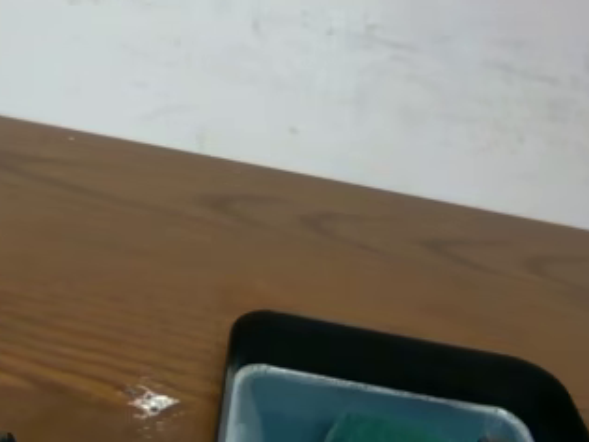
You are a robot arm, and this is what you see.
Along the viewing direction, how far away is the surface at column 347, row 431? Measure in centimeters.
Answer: 28.9
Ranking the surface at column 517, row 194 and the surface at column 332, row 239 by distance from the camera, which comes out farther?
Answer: surface at column 517, row 194
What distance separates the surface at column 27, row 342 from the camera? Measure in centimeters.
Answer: 32.7
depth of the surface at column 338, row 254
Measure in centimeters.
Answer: 49.5
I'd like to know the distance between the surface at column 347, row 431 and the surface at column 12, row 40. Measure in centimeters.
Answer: 47.7
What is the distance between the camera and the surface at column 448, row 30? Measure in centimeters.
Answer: 55.3
